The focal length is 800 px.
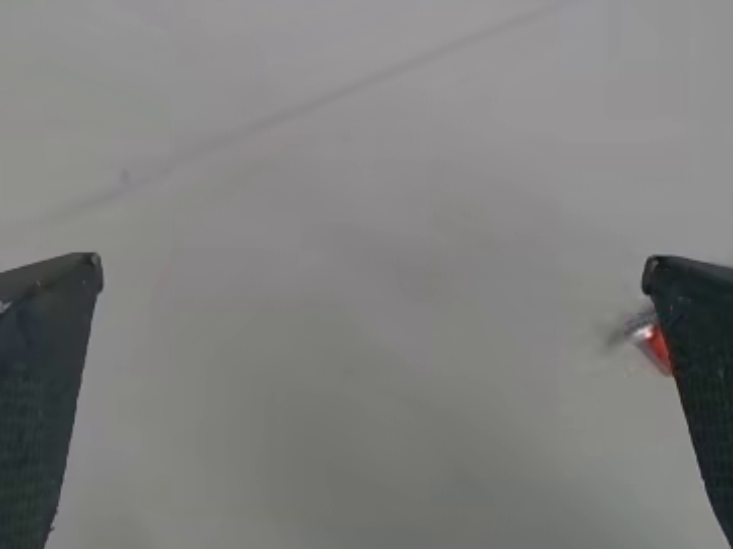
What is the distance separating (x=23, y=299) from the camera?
75 millimetres

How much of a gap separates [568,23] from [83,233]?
0.224 m

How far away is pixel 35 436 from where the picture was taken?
76 millimetres

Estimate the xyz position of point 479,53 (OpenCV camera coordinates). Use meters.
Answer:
(0.046, -0.090, 0.325)

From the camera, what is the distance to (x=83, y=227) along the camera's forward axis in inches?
9.59

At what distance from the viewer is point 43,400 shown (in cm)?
7.8

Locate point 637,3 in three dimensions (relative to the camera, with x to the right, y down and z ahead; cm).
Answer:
(12.1, -12.2, 36.0)

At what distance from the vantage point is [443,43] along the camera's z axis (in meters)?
0.326

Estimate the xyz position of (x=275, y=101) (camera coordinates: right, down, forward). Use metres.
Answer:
(-0.034, -0.064, 0.292)

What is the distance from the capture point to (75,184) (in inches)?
10.03

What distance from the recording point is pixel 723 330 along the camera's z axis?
87 millimetres

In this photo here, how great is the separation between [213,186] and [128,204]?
1.11 inches

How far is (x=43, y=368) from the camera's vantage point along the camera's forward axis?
0.258 feet

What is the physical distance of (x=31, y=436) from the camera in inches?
2.95
